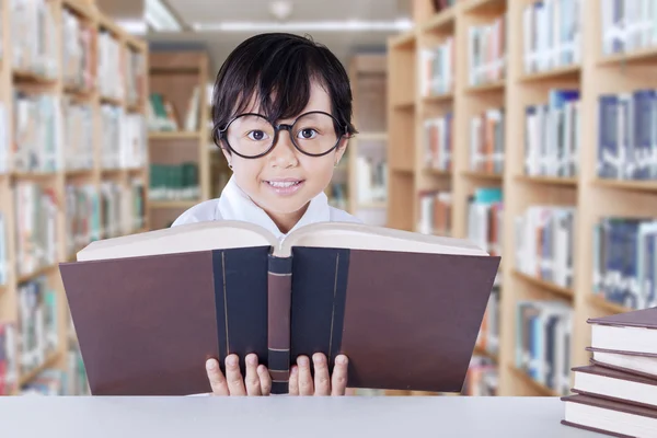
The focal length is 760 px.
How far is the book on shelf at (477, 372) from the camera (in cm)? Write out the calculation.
Edges: (479, 355), (479, 396)
Real size: about 18.8 cm
Apparent size = 396 - 355 = 41 px
Depth = focal length * real size / apparent size = 760 * 18.8 / 41 = 348.5 cm
